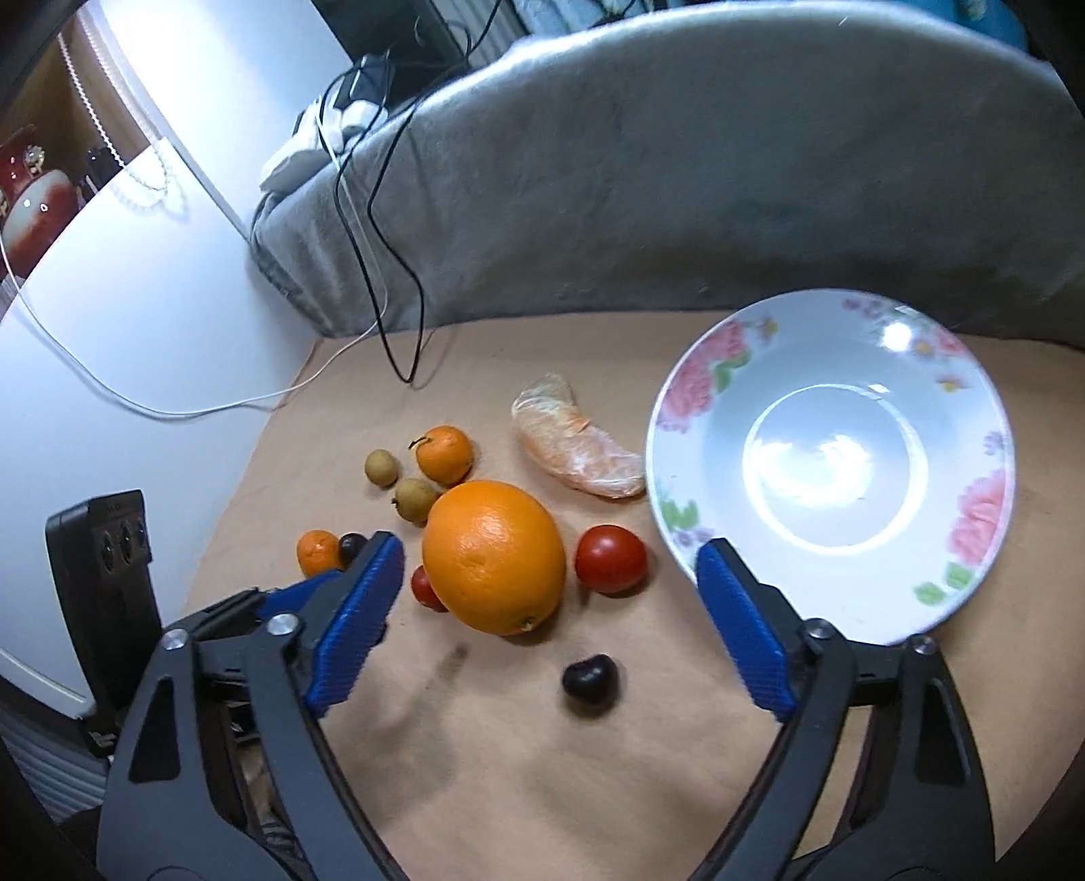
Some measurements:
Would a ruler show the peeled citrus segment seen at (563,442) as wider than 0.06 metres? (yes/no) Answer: no
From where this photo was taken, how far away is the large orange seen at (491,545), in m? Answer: about 0.162 metres
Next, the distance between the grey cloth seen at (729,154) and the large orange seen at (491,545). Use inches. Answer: about 8.4 inches
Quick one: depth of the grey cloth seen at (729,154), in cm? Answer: about 15.9 centimetres
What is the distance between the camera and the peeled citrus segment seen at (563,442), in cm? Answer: about 21.5 centimetres
